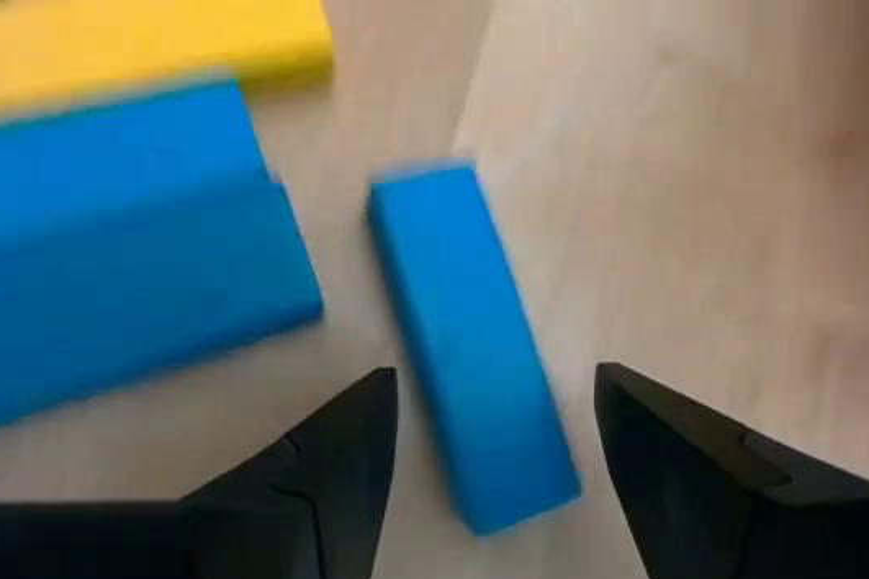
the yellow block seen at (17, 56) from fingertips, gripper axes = 9.1cm left, 6.3cm up and 1.4cm forward
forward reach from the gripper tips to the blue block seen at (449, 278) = 0.9cm
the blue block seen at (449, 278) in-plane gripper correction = 0.9cm left and 2.0cm up
